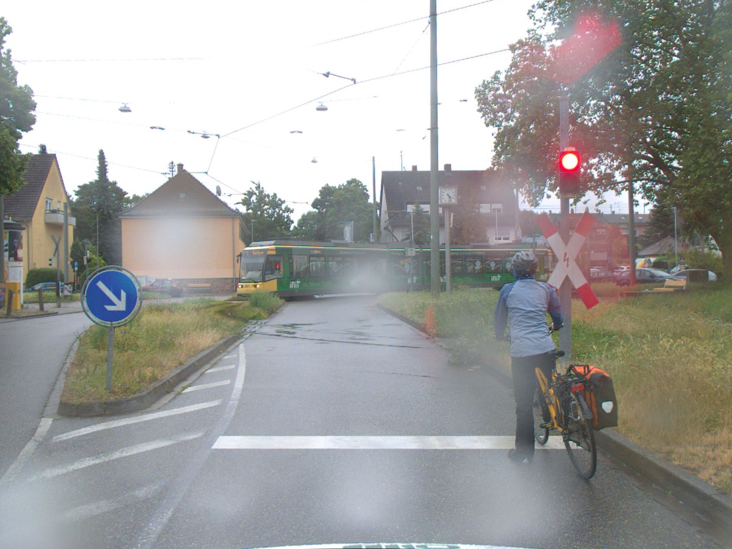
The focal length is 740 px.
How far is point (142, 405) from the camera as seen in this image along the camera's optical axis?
330 inches

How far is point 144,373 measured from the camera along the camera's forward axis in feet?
30.7

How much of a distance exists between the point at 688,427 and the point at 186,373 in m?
6.86

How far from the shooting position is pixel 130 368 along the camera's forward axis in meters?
10.4

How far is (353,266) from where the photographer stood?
4679 cm

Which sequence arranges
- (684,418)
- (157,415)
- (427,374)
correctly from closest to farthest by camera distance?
(684,418)
(157,415)
(427,374)

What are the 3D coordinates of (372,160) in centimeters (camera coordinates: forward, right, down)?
(6980, 57, -1024)

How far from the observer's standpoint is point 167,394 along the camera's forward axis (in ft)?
29.3

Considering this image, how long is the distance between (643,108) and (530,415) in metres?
28.4

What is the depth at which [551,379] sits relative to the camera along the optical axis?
615 cm

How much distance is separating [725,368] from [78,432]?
22.6ft

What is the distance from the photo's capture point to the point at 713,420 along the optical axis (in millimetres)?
6611

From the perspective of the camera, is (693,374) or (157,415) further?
(157,415)

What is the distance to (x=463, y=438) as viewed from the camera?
6708 millimetres

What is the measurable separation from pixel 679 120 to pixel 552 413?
3178 cm

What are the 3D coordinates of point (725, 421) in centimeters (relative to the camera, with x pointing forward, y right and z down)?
(657, 319, 124)

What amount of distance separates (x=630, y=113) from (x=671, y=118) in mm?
3216

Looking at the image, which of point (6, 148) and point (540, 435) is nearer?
point (540, 435)

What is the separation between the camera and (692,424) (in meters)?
6.49

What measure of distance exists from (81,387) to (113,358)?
2013 mm

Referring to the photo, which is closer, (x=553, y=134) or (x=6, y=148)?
(x=6, y=148)

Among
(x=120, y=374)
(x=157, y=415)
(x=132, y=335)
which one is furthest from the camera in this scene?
(x=132, y=335)

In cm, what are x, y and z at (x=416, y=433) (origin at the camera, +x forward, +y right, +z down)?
(708, 48, 145)
